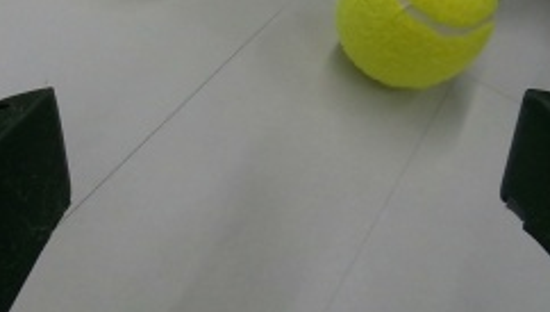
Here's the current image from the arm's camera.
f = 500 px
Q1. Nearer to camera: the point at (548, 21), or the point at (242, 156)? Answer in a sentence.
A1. Looking at the point at (548, 21) and the point at (242, 156), the camera sits closer to the point at (242, 156).

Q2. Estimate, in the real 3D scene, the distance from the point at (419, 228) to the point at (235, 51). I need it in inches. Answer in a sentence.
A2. The direct distance between the point at (419, 228) and the point at (235, 51) works out to 4.5 inches.

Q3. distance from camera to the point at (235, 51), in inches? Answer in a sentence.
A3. From the lens, the point at (235, 51) is about 9.1 inches away.

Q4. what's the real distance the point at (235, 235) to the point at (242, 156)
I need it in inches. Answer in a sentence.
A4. The point at (242, 156) lies at a distance from the point at (235, 235) of about 1.4 inches.

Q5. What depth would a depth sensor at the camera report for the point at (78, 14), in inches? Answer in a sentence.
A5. The distance between the lens and the point at (78, 14) is 8.9 inches.

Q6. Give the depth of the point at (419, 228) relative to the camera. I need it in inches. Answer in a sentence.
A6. The distance from the camera to the point at (419, 228) comes out to 7.6 inches.

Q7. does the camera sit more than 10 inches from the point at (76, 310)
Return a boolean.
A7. False

